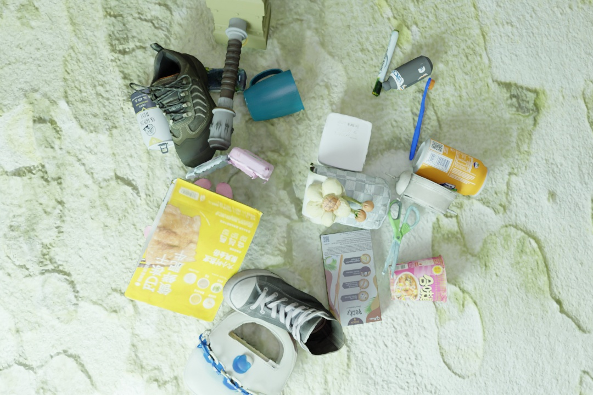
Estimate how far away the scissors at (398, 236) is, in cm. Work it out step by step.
Edge pixels: (397, 200), (391, 275)
Physical size across the line of sight ≈ 15.3 cm
Size in the image = √((397 − 391)² + (275 − 200)²) = 75 px
Focal length ≈ 500 px
Depth = focal length × physical size ÷ size in the image = 500 × 15.3 ÷ 75 = 102.0 cm
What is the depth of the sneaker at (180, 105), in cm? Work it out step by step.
Edge pixels: (151, 43), (210, 159)
Physical size across the line of sight ≈ 23.6 cm
Size in the image = √((210 − 151)² + (159 − 43)²) = 130 px
Depth = focal length × physical size ÷ size in the image = 500 × 23.6 ÷ 130 = 90.8 cm
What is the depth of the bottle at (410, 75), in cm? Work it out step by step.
Edge pixels: (383, 87), (431, 62)
Physical size across the line of sight ≈ 11.4 cm
Size in the image = √((431 − 383)² + (87 − 62)²) = 54 px
Depth = focal length × physical size ÷ size in the image = 500 × 11.4 ÷ 54 = 105.6 cm
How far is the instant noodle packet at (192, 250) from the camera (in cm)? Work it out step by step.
Edge pixels: (218, 193), (169, 310)
Physical size across the line of sight ≈ 22.3 cm
Size in the image = √((218 − 169)² + (310 − 193)²) = 127 px
Depth = focal length × physical size ÷ size in the image = 500 × 22.3 ÷ 127 = 87.8 cm
